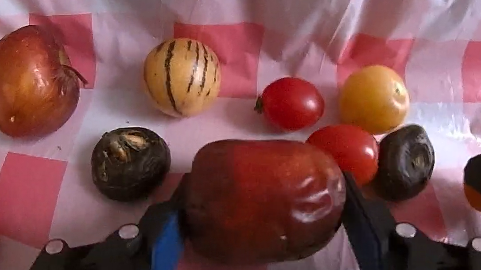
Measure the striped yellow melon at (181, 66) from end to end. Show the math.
Real size ≈ 4.2 cm
Opposite edges: (179, 38), (185, 117)
Size in the image = √((185 - 179)² + (117 - 38)²) = 79 px
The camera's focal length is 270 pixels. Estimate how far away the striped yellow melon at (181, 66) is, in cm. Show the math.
Distance = focal length · real size / size in the image = 270 · 4.2 / 79 = 14.4 cm
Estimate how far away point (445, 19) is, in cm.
15.5
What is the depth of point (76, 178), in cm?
12.1
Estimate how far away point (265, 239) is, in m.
0.084
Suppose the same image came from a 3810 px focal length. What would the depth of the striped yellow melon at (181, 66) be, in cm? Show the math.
Distance = focal length · real size / size in the image = 3810 · 4.2 / 79 = 202.6 cm
